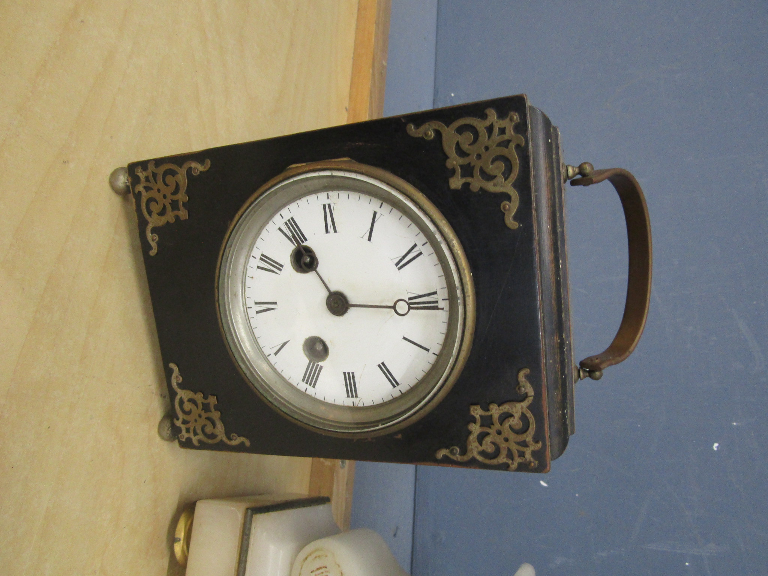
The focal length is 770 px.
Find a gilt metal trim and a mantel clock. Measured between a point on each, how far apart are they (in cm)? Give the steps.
Gilt metal trim: pixel (481, 154), depth ≈ 33.4 cm
Mantel clock: pixel (379, 287), depth ≈ 35.3 cm
Offset across the image ≈ 7.2 cm
Depth offset = 35.3 - 33.4 = 1.9 cm
Straight-line distance = sqrt(offset across the image^2 + depth offset^2) = sqrt(7.2^2 + 1.9^2) = 7.4 cm
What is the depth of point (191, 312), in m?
0.387
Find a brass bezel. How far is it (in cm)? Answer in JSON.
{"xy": [457, 260], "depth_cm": 33.7}
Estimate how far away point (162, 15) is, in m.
0.427
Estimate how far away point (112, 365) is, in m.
0.395
